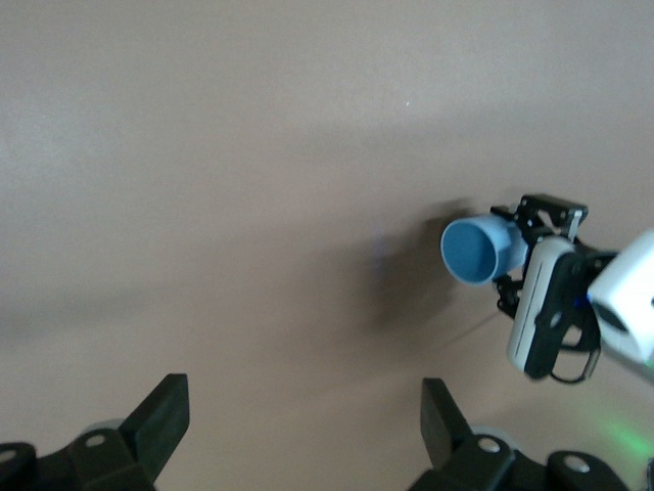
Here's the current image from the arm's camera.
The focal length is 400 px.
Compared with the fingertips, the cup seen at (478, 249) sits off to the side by 6in right.
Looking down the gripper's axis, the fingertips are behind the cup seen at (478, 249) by 9in.
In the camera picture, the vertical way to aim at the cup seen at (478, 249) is up.
